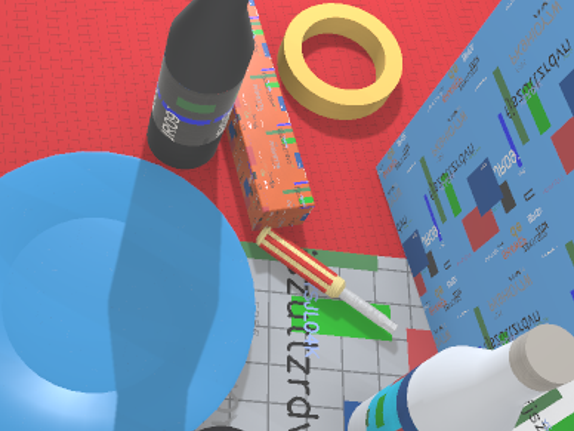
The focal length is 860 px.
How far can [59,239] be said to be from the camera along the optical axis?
2.097 feet

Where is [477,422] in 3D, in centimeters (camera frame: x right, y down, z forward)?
(10.4, 11.4, 49.6)

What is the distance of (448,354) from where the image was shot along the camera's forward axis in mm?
521

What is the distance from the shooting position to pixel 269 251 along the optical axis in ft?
2.20

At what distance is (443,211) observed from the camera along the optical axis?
0.65 metres

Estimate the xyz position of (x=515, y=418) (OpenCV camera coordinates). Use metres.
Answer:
(0.126, 0.113, 0.502)

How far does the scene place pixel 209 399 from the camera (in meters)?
0.61

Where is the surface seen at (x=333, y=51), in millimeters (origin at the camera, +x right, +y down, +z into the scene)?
(42, -149, 786)

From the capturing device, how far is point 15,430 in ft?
1.85

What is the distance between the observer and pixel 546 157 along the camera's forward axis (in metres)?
0.53

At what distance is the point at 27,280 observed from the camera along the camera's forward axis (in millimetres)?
619

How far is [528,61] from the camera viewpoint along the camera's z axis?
0.53 meters
